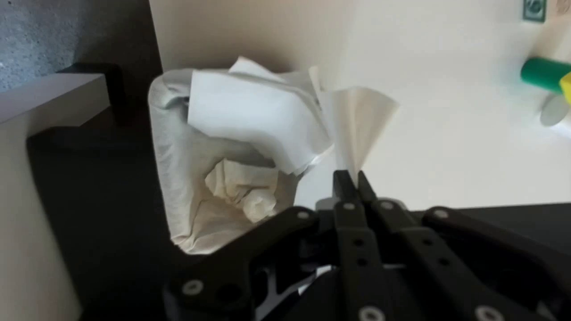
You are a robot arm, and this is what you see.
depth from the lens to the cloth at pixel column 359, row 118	157 millimeters
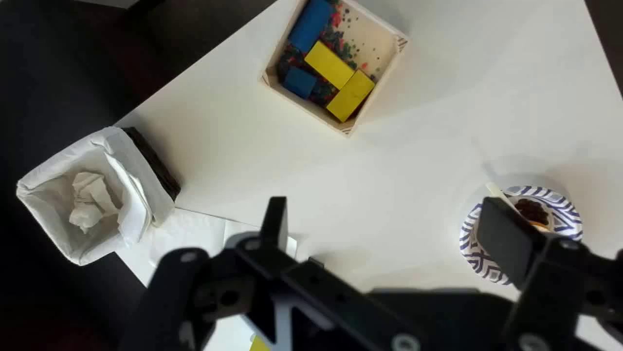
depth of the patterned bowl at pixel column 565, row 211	449 millimeters
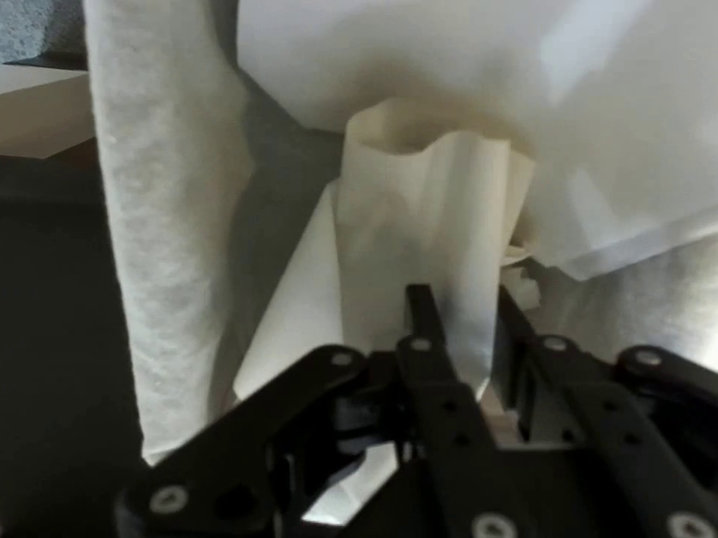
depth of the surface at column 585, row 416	95 millimeters
